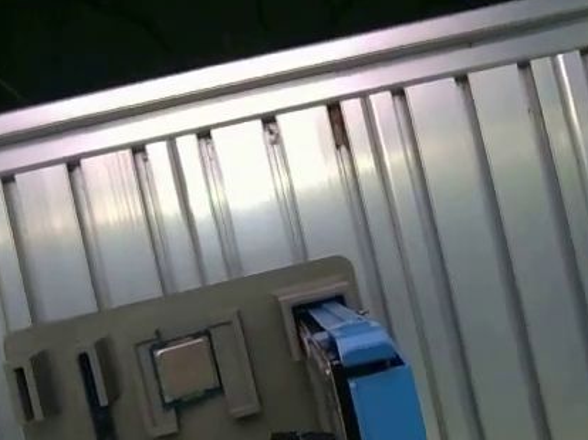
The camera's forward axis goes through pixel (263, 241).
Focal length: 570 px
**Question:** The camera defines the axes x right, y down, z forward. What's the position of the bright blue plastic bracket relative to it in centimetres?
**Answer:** (3.4, 4.4, 17.6)

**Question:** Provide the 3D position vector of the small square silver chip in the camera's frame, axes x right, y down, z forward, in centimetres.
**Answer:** (-4.3, 7.0, 31.6)

